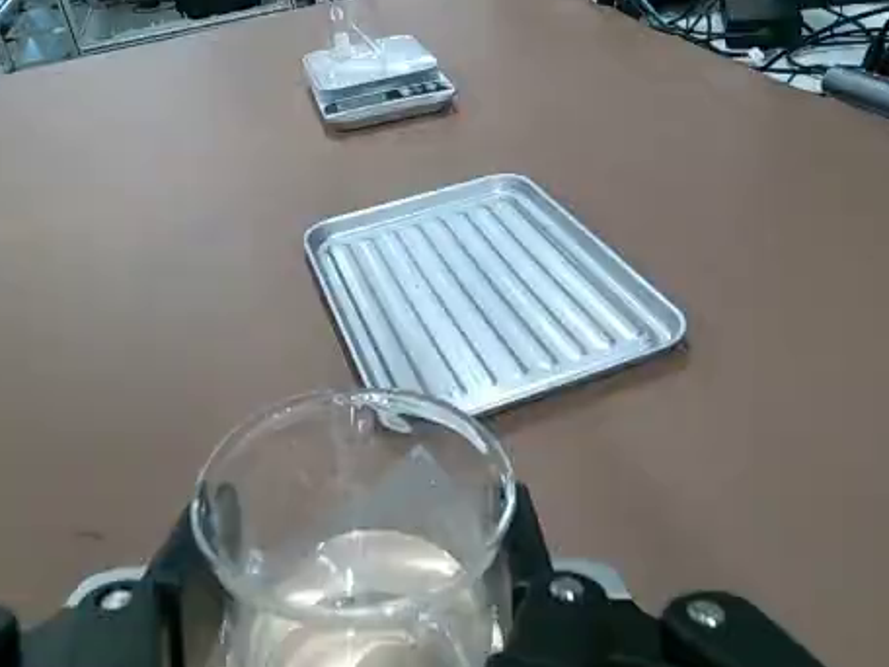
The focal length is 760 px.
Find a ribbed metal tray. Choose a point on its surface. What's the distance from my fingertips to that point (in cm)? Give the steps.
Where the fingertips would meet: at (366, 513), depth ≈ 15.6 cm
Ribbed metal tray: at (472, 295), depth ≈ 52.4 cm
Ahead = object depth - fingertip depth = 52.4 - 15.6 = 36.8 cm
Right of the fingertips ≈ 5.3 cm
Down from the fingertips ≈ -2.2 cm
Distance = √(ahead² + right² + down²) = √(36.8² + 5.3² + (-2.2)²) = 37.2 cm
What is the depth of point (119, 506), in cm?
41.0
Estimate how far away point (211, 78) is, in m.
1.051
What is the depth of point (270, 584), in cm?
16.5
